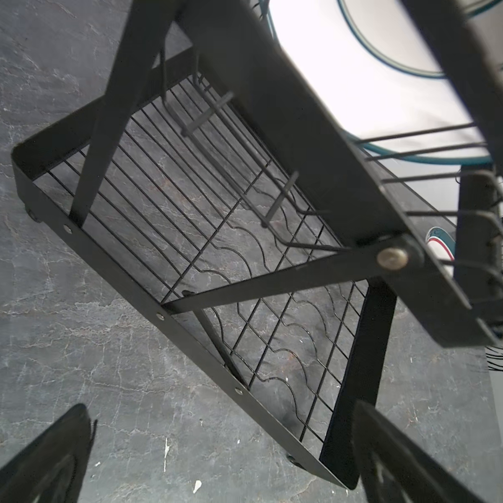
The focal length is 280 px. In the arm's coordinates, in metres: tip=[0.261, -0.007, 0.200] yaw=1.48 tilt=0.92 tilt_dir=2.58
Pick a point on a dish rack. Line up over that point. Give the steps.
Dish rack: pixel (202, 182)
Where the gripper would land: (109, 380)
Offset right in the picture ≈ 0.087 m
Offset up in the picture ≈ 0.215 m
Picture right, in the arm's axes = (cos(yaw), sin(yaw)) = (cos(1.48), sin(1.48)) = (0.091, 0.996)
Picture up, in the arm's axes = (-sin(yaw), cos(yaw)) = (-0.996, 0.091)
Move = offset right × picture right + offset up × picture up = 0.087 × (0.091, 0.996) + 0.215 × (-0.996, 0.091) = (-0.206, 0.106) m
Target = tip + move = (0.261, -0.007) + (-0.206, 0.106) = (0.055, 0.099) m
Distance to move = √((-0.206)² + 0.106²) = 0.232 m
Lined up to begin with (within 0.02 m)? 0.232 ≥ 0.02, so no
